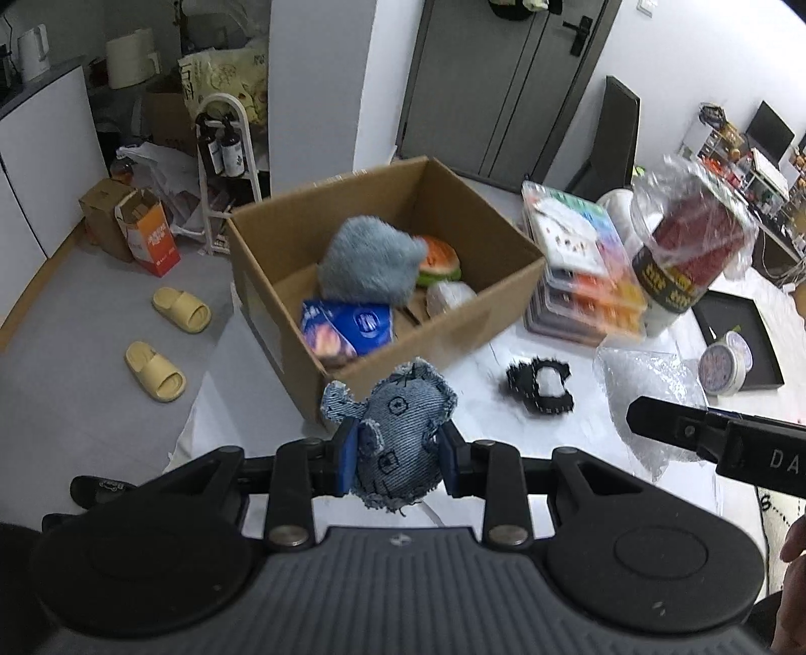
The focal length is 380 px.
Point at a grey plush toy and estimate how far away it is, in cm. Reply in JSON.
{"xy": [371, 262], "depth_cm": 26.6}
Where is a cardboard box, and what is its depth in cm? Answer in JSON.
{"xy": [141, 214], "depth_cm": 96.1}
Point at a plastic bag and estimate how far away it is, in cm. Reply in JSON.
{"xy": [239, 73], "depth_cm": 71.9}
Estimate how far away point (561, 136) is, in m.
1.502
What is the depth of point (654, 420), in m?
0.133
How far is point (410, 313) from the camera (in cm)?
33.4
